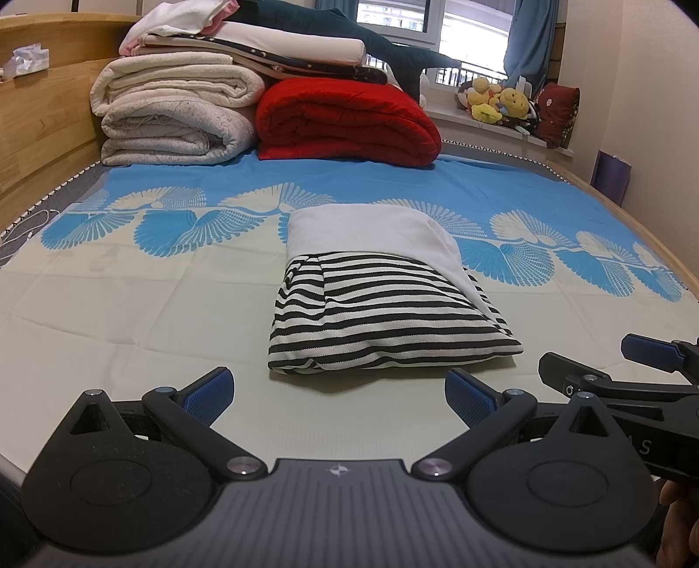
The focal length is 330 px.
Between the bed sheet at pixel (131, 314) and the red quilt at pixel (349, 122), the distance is 0.785 m.
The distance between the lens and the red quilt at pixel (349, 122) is 0.865 m.
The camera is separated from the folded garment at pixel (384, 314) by 0.323 m.
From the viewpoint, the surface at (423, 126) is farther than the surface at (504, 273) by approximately 0.358 m.
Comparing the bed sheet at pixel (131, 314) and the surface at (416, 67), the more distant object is the surface at (416, 67).
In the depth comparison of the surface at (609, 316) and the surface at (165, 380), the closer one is the surface at (165, 380).
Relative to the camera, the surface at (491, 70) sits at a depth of 1.788 m.
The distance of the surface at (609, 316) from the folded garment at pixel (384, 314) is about 0.484 m.
